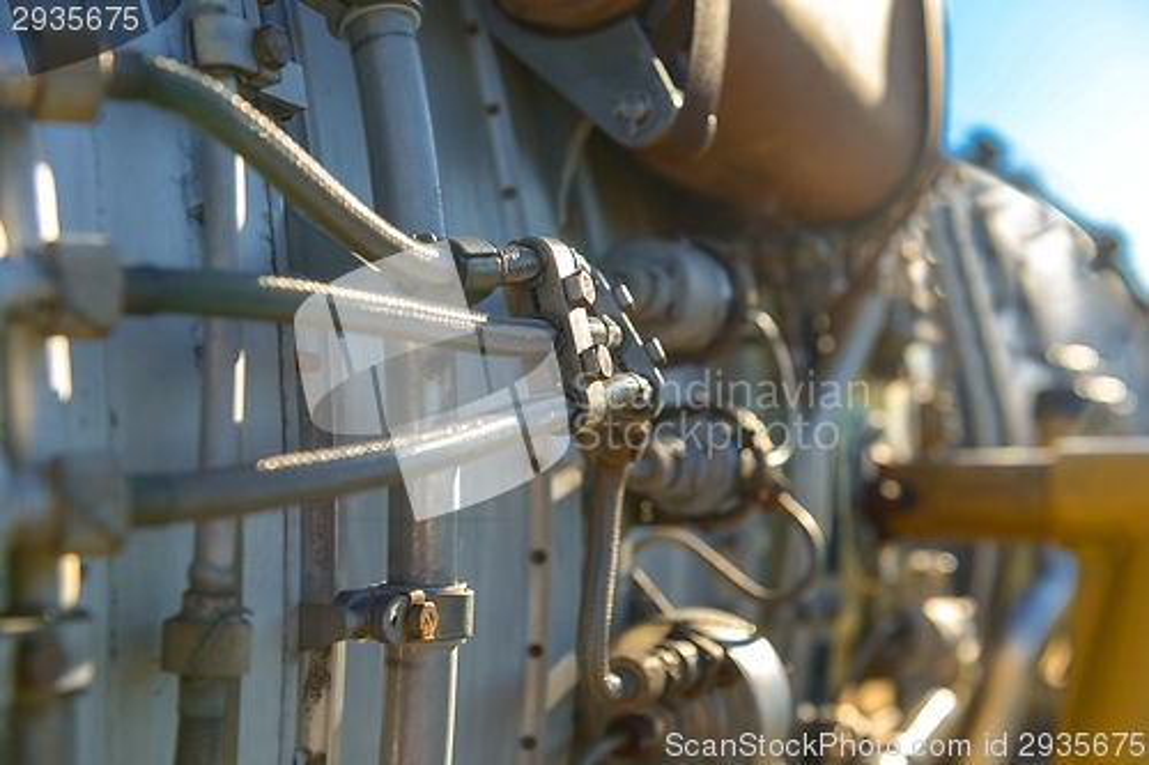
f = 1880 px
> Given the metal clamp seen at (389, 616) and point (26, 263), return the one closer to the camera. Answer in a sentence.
The metal clamp seen at (389, 616) and point (26, 263) differ in depth, and the closer of them is point (26, 263).
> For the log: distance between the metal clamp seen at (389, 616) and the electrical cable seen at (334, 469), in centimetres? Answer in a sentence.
The electrical cable seen at (334, 469) lies at a distance from the metal clamp seen at (389, 616) of about 10.0 centimetres.
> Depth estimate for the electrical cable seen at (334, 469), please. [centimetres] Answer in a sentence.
From the viewpoint of this photo, the electrical cable seen at (334, 469) is 63.8 centimetres away.
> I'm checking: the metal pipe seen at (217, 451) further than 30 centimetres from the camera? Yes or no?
yes
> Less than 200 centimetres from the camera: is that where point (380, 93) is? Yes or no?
yes
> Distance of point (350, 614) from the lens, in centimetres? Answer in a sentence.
From the viewpoint of this photo, point (350, 614) is 73.5 centimetres away.
